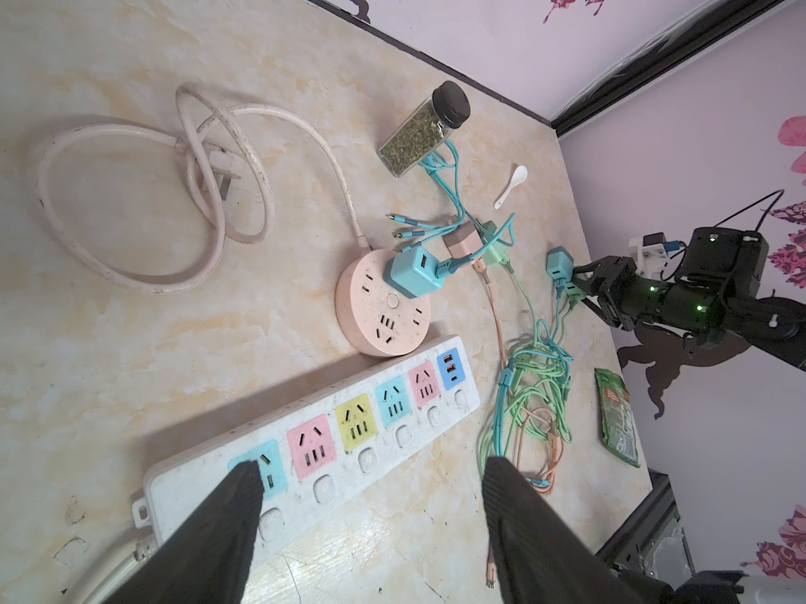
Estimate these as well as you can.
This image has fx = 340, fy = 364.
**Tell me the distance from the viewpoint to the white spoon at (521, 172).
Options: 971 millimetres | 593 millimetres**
593 millimetres

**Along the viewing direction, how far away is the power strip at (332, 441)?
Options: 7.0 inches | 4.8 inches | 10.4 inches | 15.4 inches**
10.4 inches

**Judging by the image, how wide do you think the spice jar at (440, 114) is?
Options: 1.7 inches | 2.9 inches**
1.7 inches

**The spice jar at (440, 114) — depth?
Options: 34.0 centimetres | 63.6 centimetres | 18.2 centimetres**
34.0 centimetres

